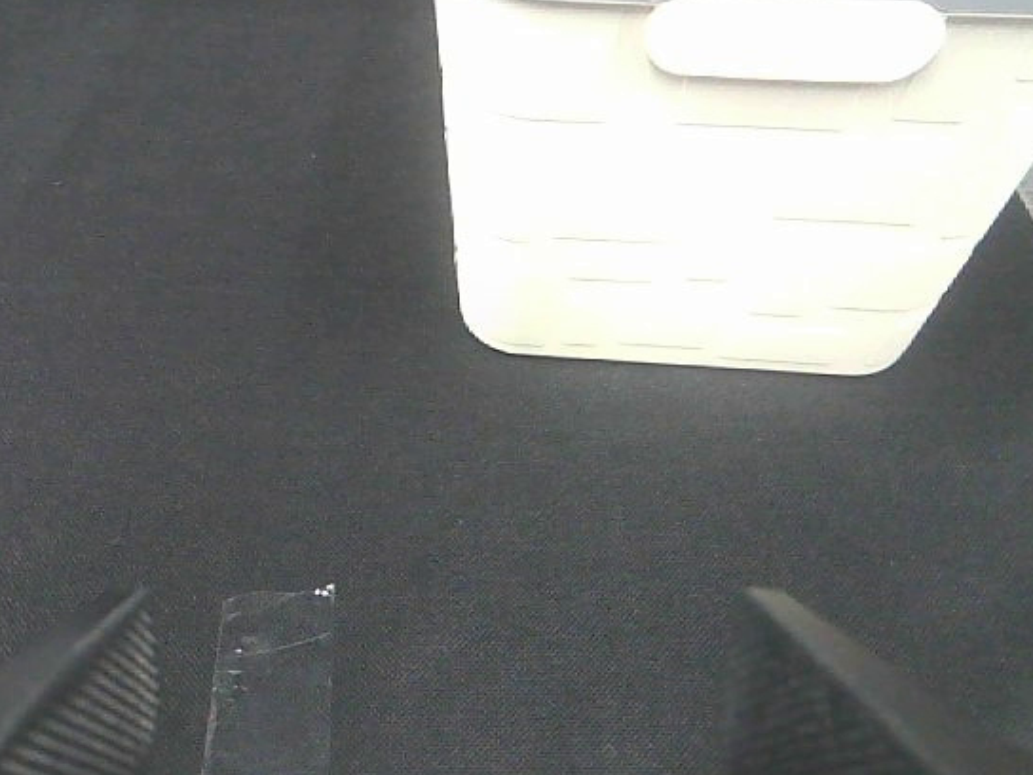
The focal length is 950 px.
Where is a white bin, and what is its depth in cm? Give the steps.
Pixel: (705, 217)
Opposite edges: (449, 182), (1020, 182)
Span in the image = 1020 − 449 = 571 px
Physical span ≈ 19.9 cm
Distance = focal length × physical span ÷ span in the image = 950 × 19.9 ÷ 571 = 33.1 cm
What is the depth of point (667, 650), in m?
0.355
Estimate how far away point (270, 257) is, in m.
0.474
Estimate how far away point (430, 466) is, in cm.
40.2
